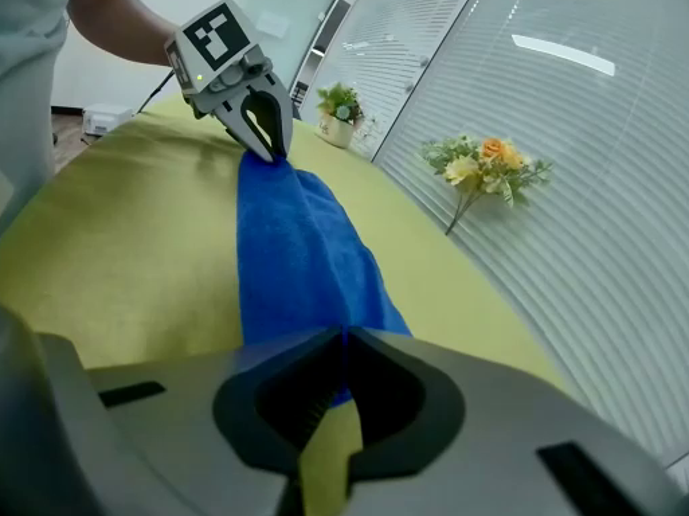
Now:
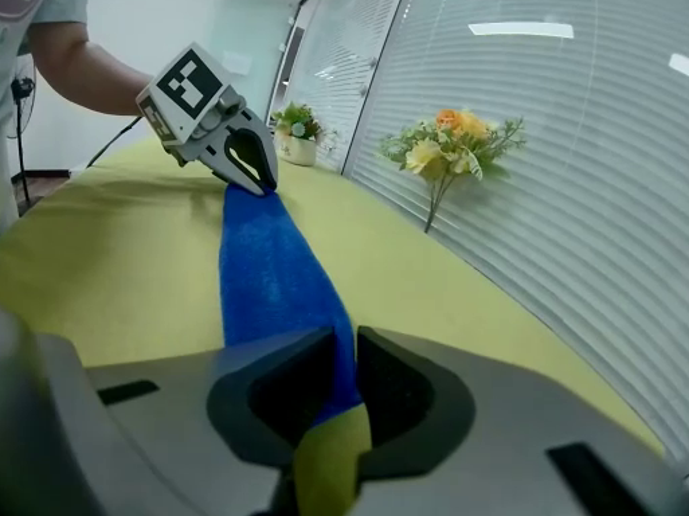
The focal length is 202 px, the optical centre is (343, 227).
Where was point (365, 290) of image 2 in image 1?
[412, 280]
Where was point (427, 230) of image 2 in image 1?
[447, 233]
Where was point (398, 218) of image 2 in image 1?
[424, 217]
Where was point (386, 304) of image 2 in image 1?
[426, 293]
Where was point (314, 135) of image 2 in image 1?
[354, 119]
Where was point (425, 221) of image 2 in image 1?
[446, 224]
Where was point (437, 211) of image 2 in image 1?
[459, 219]
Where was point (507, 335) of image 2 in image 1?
[503, 333]
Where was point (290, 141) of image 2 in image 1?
[330, 121]
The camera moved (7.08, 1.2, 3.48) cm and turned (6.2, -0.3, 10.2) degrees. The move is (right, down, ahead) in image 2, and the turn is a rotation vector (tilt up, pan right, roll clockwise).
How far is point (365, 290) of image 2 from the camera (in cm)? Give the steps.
In image 1: (412, 280)
Lens distortion: small
Without the rotation = (412, 280) rotated by (-6.2, 0.3, -10.2) degrees = (426, 290)
Disparity in x = 426 - 365 = 61 px
Pixels from centre = 426 - 343 = 83 px
Depth = (focal length × move right - pixels from centre × move ahead) / disparity = (202 × 7.08 - 83 × 3.48) / 61 = (1430.16 - 288.84) / 61 = 1141.32 / 61 = 18.7 cm
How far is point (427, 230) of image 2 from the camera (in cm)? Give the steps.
In image 1: (447, 233)
Lens distortion: too large to triangulate
Depth by eye ≈ 39.2 cm
